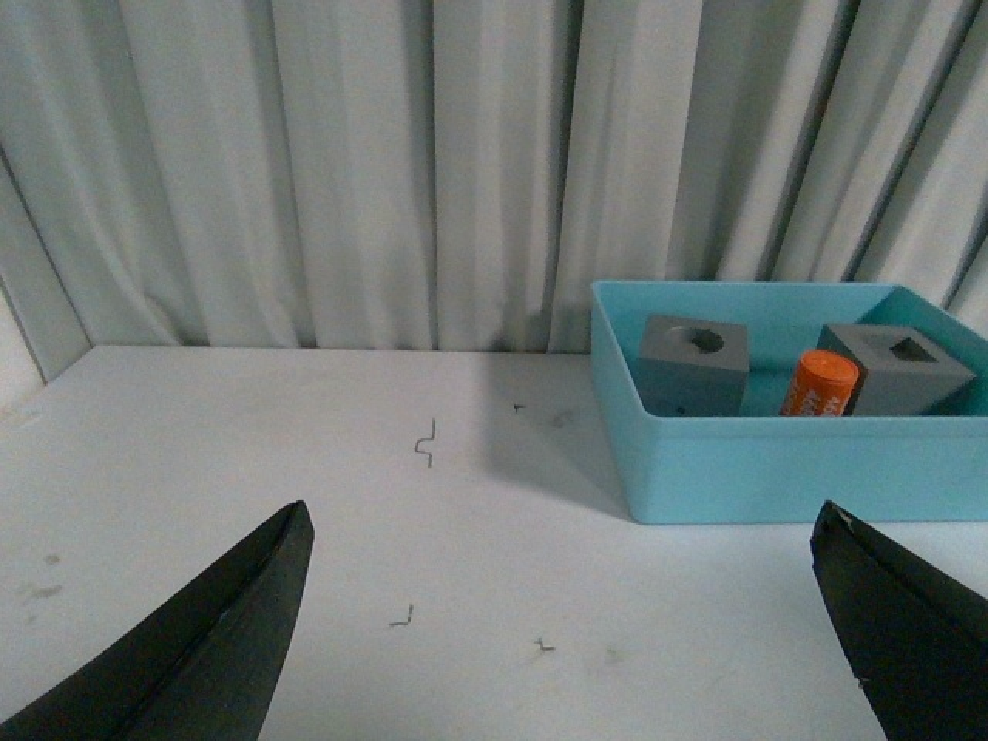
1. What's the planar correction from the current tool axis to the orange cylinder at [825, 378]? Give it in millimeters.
It's 239 millimeters right and 159 millimeters down.
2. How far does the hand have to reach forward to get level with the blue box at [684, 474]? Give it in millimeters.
Close to 260 millimeters.
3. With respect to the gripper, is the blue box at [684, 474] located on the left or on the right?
Right!
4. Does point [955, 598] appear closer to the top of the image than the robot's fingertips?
No.
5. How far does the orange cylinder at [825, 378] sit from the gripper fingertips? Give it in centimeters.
Distance is 42.8 centimeters.
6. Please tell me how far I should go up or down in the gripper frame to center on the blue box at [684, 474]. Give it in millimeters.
It's 202 millimeters down.
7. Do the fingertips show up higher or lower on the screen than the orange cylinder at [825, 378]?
In the photo, the fingertips appear lower than the orange cylinder at [825, 378].
